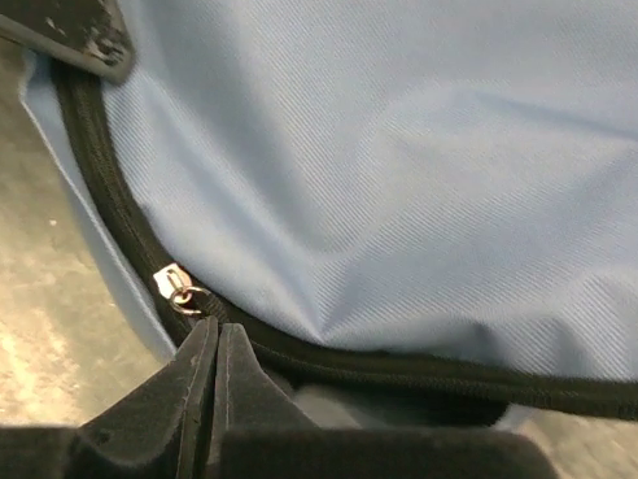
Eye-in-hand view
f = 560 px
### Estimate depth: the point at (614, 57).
around 189 mm

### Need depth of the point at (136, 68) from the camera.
around 186 mm

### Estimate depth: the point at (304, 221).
around 170 mm

